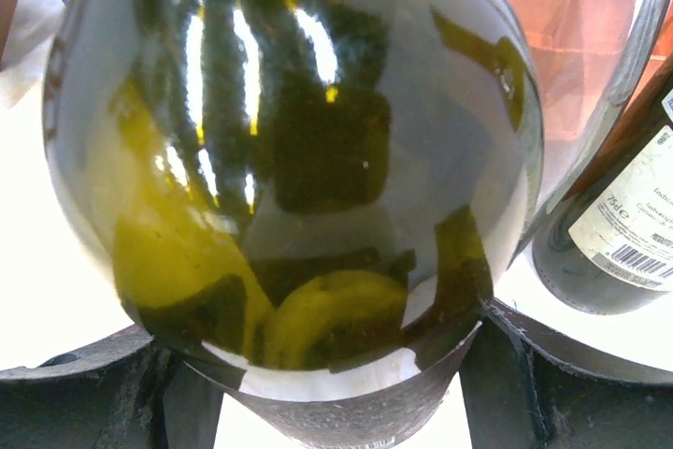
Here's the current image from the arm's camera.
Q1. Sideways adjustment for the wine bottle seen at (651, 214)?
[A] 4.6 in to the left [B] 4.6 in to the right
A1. [B] 4.6 in to the right

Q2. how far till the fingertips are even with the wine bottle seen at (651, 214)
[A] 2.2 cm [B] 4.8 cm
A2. [A] 2.2 cm

